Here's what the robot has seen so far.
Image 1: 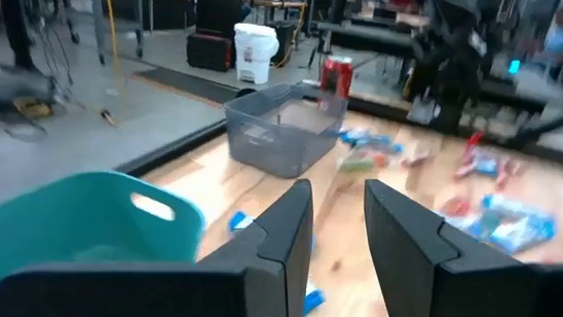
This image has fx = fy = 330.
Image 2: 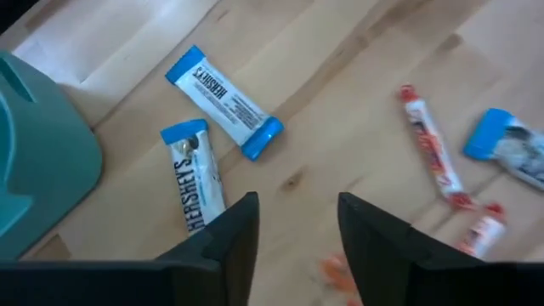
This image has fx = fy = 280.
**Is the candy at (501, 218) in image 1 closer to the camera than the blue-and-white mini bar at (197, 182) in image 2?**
No.

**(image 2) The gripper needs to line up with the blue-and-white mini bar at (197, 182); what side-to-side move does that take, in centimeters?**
left: 6

